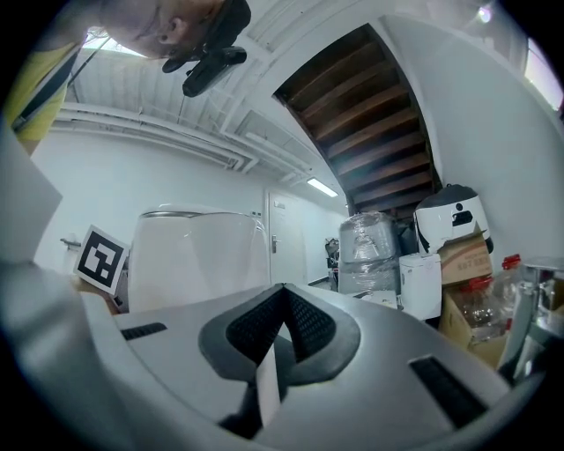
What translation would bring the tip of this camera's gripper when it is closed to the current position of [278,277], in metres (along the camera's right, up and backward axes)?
(-0.099, -0.996, -2.338)

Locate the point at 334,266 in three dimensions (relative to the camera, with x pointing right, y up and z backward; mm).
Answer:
(1446, -1231, -3559)

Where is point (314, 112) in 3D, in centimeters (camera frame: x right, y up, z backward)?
(34.9, 126.8, -124.3)

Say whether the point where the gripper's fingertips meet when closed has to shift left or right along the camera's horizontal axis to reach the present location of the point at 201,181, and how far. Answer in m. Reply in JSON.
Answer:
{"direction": "left", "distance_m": 1.253}

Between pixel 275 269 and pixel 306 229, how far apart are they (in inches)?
53.33

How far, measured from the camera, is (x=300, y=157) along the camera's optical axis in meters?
2.465

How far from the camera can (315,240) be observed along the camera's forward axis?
3.509 m

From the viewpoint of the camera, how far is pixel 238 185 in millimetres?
2250

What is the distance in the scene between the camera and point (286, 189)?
3094 millimetres

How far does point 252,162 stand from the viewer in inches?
82.25

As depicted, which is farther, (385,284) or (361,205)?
(361,205)

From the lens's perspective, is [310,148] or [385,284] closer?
[385,284]

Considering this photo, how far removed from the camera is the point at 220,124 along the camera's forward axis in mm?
1622

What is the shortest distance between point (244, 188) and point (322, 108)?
1.732 meters

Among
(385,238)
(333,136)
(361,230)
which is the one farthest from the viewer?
(333,136)

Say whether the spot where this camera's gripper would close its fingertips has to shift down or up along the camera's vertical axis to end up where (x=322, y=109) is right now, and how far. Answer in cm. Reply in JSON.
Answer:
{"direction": "up", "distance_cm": 133.4}

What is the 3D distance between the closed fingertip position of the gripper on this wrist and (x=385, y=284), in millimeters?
1230

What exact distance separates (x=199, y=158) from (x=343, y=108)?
2153 millimetres

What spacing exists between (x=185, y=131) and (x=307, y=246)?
3.214m

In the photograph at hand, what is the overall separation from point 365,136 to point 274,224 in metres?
2.060

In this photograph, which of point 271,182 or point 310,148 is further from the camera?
point 271,182

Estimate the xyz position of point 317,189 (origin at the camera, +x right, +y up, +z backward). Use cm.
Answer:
(105.8, 103.9, -399.6)

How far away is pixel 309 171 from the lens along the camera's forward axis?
2788 mm

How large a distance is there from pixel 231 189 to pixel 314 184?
184.2 centimetres

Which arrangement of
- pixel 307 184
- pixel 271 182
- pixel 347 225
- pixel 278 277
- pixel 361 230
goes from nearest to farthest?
pixel 361 230, pixel 347 225, pixel 278 277, pixel 271 182, pixel 307 184

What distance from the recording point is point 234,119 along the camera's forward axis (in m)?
1.377

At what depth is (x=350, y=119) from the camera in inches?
45.54
